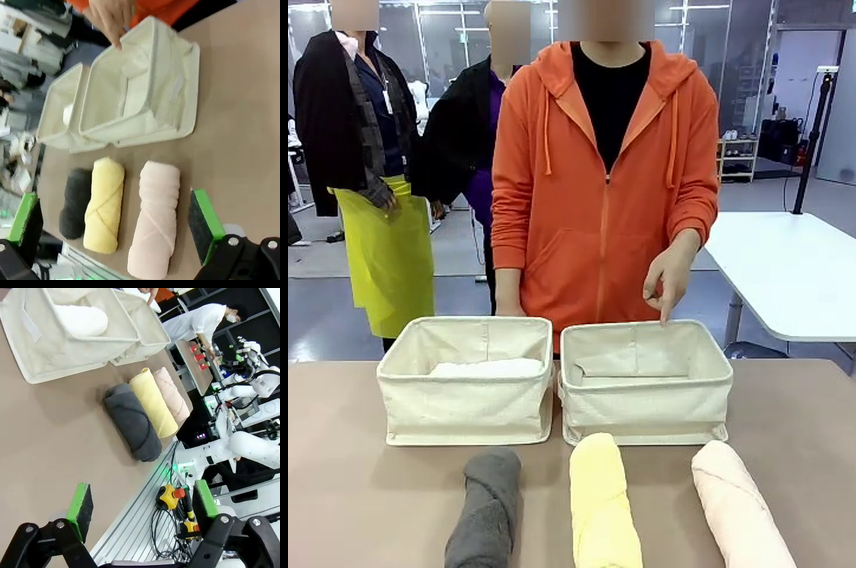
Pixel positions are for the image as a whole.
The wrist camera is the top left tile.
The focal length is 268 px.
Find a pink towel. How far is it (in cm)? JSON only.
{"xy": [153, 220], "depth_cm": 44.7}
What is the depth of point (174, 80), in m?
0.490
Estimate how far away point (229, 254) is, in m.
0.085
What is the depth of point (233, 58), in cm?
46.7
